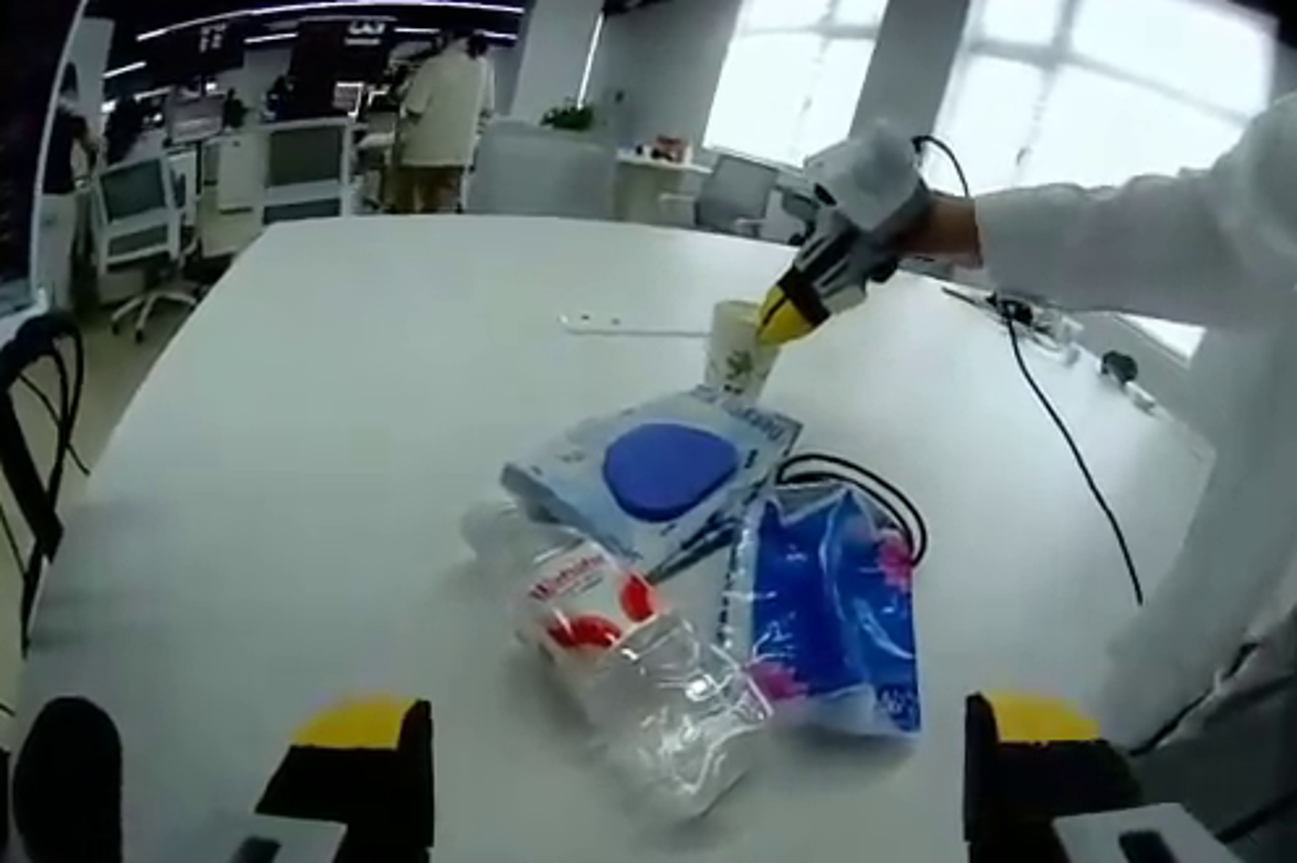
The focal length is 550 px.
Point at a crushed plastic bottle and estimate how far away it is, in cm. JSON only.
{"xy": [678, 717], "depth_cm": 19.4}
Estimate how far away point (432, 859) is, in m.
0.147
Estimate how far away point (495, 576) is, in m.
0.272
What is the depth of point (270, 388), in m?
0.347
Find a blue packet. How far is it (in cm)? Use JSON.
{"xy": [819, 597], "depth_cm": 26.1}
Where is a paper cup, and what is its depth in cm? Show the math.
Pixel: (738, 364)
Opposite edges: (708, 346), (778, 355)
Size in pixels = sqrt((778 - 708)**2 + (355 - 346)**2) = 71 px
Physical size ~ 6.0 cm
Depth = focal length * physical size / size in pixels = 550 * 6.0 / 71 = 46.5 cm
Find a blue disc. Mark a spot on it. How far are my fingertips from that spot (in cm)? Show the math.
Where the fingertips would meet: at (690, 675), depth ~ 12.4 cm
Blue disc: at (662, 469), depth ~ 36.2 cm
Ahead = object depth - fingertip depth = 36.2 - 12.4 = 23.8 cm
Right of the fingertips ~ -2.2 cm
Down from the fingertips ~ -4.6 cm
Distance = sqrt(ahead**2 + right**2 + down**2) = sqrt(23.8**2 + (-2.2)**2 + (-4.6)**2) = 24.3 cm
